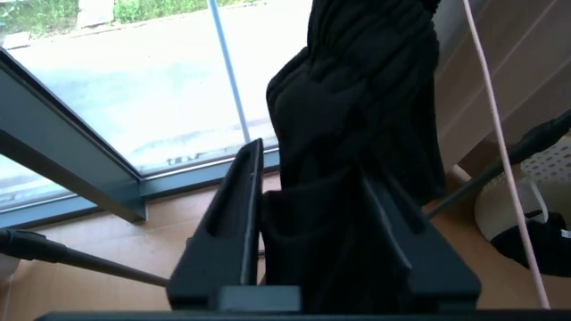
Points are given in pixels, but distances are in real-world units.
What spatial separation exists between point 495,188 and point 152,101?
1192 millimetres

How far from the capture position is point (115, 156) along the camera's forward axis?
0.998 metres

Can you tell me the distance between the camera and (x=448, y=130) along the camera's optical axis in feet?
2.919

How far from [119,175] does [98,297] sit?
0.443 m

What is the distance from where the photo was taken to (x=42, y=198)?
43.40 inches

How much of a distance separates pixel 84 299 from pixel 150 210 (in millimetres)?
366

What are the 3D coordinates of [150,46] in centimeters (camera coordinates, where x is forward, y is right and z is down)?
(71.6, -32.2, -27.7)

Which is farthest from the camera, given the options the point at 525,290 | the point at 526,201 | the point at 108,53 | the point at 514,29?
the point at 525,290

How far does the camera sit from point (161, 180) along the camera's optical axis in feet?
3.801

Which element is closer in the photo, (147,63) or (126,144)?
(147,63)

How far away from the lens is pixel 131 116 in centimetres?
89.3

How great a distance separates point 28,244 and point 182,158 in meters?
0.828

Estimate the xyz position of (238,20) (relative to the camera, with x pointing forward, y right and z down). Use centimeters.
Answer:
(72.5, -10.6, -34.5)

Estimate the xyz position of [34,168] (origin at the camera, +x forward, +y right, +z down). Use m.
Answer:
(0.708, -0.603, 0.024)

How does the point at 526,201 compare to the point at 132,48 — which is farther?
the point at 526,201

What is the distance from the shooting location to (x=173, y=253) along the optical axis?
108.6cm

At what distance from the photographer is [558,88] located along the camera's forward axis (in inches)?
30.89

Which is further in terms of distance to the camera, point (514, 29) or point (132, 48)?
point (132, 48)

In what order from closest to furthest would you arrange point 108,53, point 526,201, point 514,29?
point 514,29 < point 108,53 < point 526,201

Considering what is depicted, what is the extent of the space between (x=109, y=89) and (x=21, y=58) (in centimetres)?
17.9

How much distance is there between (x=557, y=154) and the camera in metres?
0.999

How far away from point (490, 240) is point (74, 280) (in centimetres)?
150.5

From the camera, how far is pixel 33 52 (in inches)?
25.36
